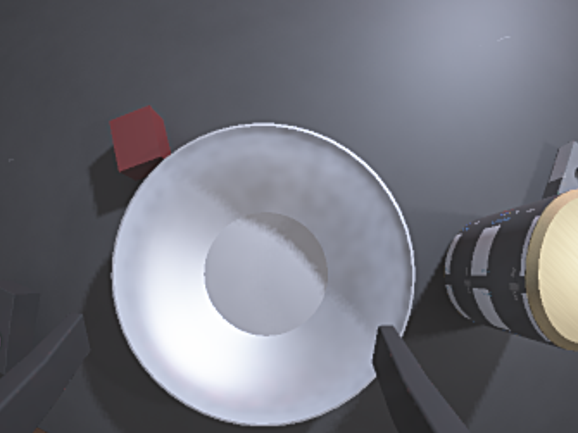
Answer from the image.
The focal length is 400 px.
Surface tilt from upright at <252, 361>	59 degrees
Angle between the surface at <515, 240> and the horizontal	90 degrees
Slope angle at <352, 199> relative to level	45 degrees
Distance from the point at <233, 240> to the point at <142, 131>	9 cm
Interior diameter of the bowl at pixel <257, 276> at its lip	16 cm
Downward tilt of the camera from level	83 degrees
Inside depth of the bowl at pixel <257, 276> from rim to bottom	5 cm
